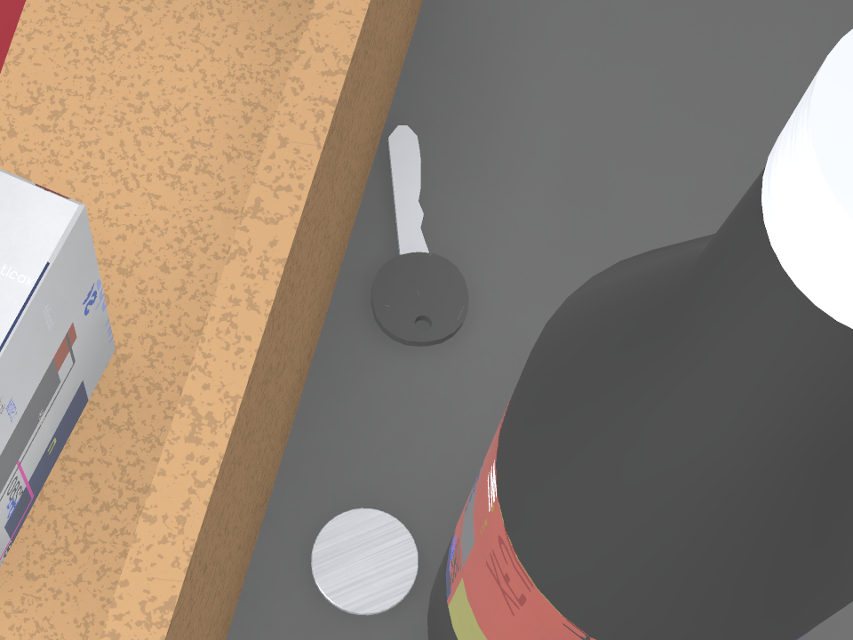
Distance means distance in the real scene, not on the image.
The segment joining point <477, 371> and point <506, 583> has a length of 12.4cm.
From the camera, point <417, 419> is more distant than point <200, 408> by 12.9cm.
With point <653, 273> set to zero depth, the coin located at <364, 561> sits at 14.9cm.
Comparing point <510, 388> with point <506, 583>, the object at greater depth is point <510, 388>.
The distance from the camera to the key located at <415, 269> comes out to 40.5cm.
